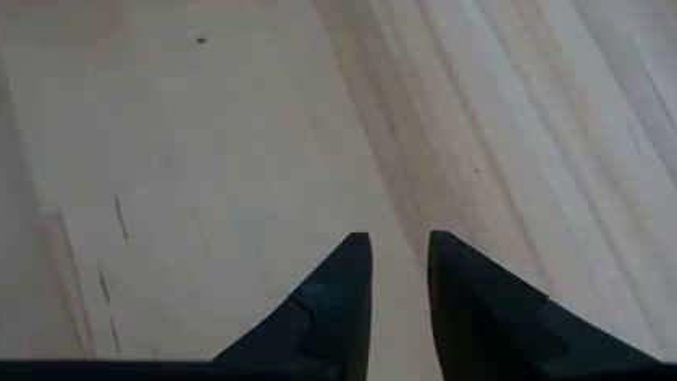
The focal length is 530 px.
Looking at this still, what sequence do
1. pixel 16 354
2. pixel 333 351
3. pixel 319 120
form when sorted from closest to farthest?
pixel 333 351, pixel 16 354, pixel 319 120

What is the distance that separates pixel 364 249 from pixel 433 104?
0.438 feet

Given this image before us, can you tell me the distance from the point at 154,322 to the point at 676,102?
26.5 cm

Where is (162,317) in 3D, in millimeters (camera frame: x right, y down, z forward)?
(-53, 38, 163)

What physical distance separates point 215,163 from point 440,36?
115 millimetres

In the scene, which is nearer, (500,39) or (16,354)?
(16,354)

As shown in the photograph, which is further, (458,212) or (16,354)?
(458,212)

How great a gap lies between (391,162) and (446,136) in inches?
1.12

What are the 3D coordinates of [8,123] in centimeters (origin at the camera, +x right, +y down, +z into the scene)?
(-10.3, -2.1, 16.4)

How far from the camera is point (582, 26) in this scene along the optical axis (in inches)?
10.19

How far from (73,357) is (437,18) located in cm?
18.9

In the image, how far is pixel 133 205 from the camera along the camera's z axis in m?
0.169

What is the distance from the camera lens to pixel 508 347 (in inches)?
2.52

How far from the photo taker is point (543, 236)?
0.704 ft

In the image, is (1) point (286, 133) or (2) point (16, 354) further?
(1) point (286, 133)

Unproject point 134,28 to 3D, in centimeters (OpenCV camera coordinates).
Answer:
(-7.3, -5.8, 18.6)

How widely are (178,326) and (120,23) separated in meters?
0.107

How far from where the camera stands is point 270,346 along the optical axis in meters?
0.062

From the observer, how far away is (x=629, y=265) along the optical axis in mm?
224

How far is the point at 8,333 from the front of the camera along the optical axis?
0.149 m

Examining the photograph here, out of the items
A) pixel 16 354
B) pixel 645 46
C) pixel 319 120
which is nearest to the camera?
pixel 16 354

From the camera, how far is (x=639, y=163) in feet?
0.797

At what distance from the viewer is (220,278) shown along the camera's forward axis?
171 mm
